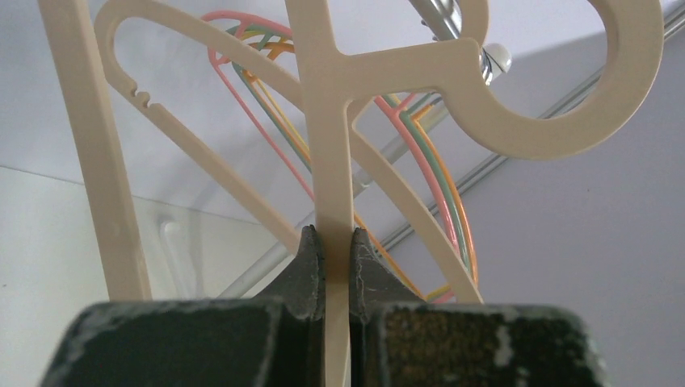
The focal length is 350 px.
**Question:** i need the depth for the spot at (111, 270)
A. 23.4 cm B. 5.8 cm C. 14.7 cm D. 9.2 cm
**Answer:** C.

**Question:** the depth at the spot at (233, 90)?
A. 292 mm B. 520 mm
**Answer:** B.

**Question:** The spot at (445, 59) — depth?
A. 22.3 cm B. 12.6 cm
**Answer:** B.

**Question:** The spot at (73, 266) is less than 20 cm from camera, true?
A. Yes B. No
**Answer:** B.

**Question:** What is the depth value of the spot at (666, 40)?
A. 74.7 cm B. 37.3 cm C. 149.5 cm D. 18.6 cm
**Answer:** A.

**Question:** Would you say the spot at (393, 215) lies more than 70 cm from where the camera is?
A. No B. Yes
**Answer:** B.

